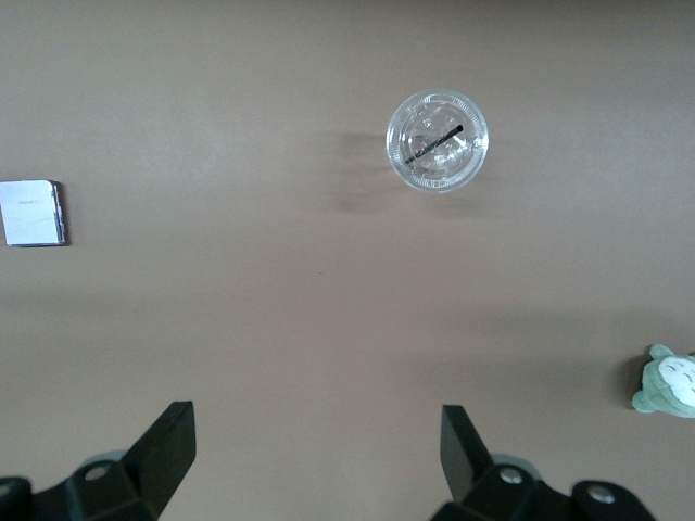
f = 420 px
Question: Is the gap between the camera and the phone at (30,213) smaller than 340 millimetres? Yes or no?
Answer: no

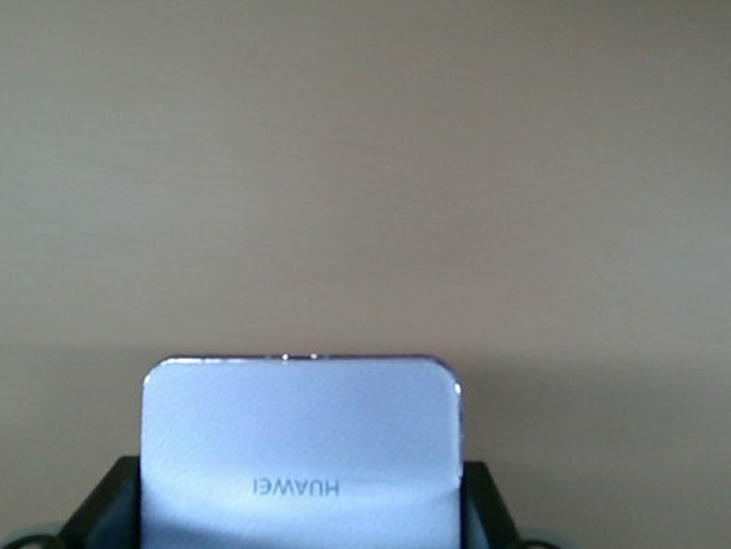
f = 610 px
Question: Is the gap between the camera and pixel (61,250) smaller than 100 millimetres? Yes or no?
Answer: no

